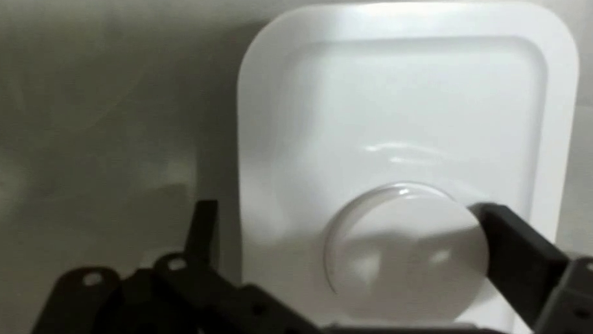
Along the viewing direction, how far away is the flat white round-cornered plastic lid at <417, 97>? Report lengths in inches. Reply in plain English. Maybe 5.7 inches.
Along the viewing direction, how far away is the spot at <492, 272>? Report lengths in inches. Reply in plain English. Maybe 6.1 inches.
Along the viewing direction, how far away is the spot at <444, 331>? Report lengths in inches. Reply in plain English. Maybe 3.9 inches.
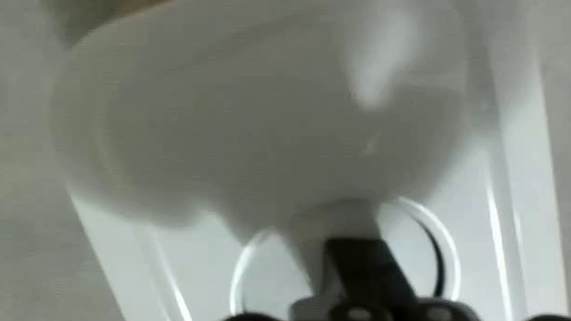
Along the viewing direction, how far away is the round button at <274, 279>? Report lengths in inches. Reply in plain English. Maybe 6.9 inches.
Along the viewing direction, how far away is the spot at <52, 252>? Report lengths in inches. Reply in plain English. Maybe 13.2 inches.
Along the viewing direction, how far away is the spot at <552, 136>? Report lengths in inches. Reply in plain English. Maybe 13.7 inches.
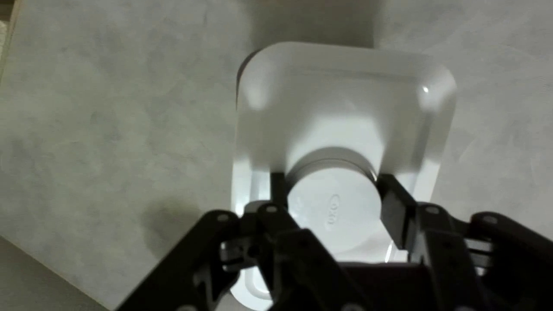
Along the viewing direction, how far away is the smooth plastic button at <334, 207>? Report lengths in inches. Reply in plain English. Maybe 6.4 inches.
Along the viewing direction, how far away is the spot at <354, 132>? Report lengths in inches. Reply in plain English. Maybe 6.5 inches.
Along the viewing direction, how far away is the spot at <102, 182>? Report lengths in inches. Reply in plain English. Maybe 17.5 inches.
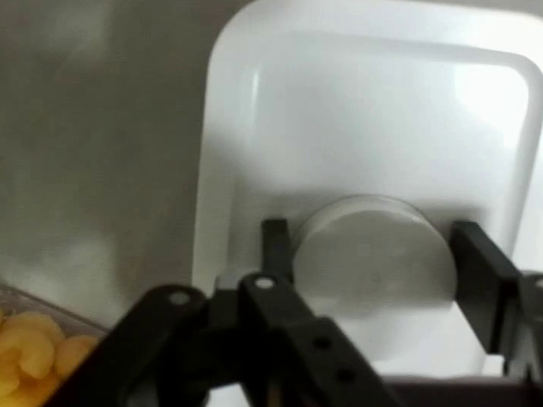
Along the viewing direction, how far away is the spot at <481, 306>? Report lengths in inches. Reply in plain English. Maybe 5.7 inches.
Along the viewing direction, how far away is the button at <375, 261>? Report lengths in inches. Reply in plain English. Maybe 6.3 inches.
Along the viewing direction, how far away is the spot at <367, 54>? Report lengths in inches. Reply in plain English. Maybe 6.2 inches.
